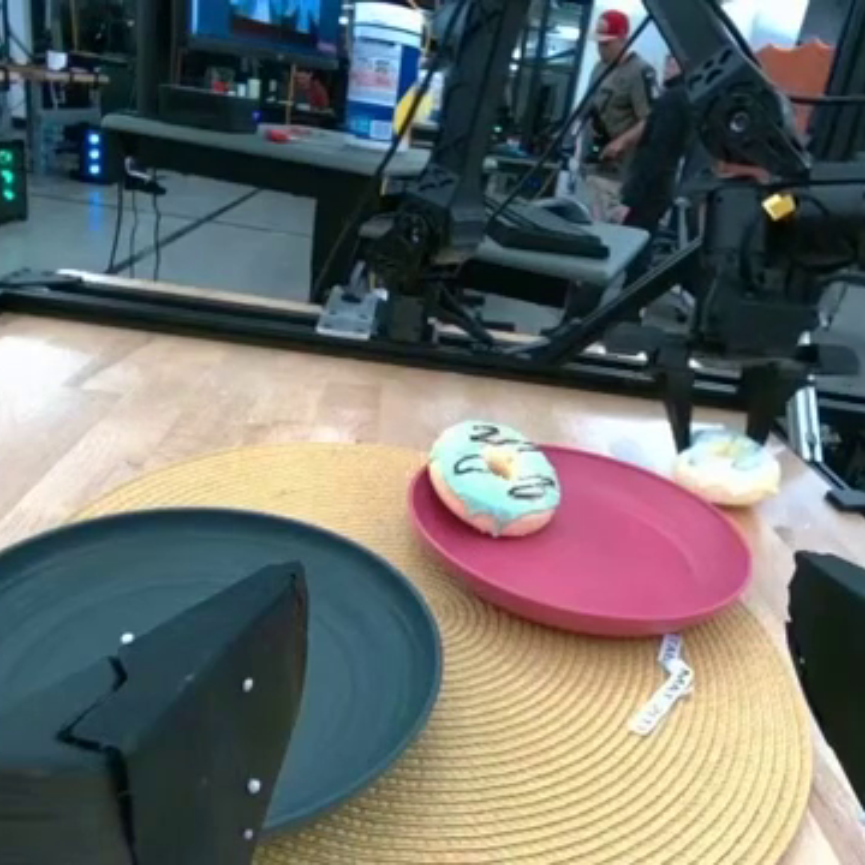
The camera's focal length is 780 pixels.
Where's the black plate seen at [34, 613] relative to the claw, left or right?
left
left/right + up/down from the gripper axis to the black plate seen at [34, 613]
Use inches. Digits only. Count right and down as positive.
[-7.5, 4.7]
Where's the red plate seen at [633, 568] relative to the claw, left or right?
right
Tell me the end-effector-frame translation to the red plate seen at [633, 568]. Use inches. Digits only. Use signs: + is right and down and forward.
[3.3, 6.6, 11.8]
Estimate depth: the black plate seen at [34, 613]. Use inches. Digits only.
12.5
